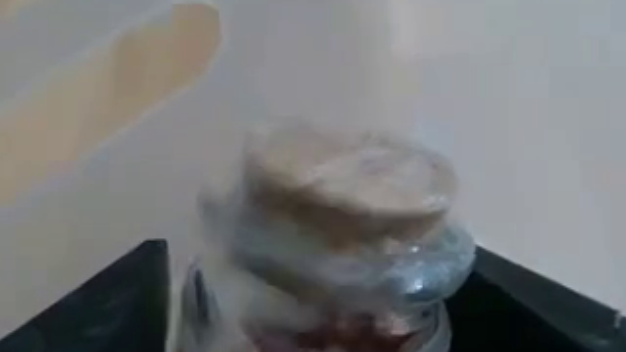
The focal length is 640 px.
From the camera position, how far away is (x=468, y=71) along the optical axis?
20.7cm

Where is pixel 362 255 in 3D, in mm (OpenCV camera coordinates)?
(6, 10, 80)

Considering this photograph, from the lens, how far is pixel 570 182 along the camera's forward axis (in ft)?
0.594

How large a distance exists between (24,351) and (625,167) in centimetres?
16.9

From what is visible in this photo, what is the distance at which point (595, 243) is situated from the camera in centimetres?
16.9

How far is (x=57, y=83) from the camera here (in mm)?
199

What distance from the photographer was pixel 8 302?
0.495ft

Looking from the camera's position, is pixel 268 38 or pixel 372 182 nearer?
pixel 372 182

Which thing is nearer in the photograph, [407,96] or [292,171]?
[292,171]

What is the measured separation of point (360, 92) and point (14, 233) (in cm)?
11.0

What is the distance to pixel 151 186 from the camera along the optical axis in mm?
175

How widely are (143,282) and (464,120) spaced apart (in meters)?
0.132

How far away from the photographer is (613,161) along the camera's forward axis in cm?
18.6

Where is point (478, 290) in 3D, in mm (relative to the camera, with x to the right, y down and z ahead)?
(23, 16, 92)

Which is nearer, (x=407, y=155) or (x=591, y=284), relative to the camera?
(x=407, y=155)

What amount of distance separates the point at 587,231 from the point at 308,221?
0.378ft

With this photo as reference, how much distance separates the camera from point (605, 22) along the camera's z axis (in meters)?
0.224
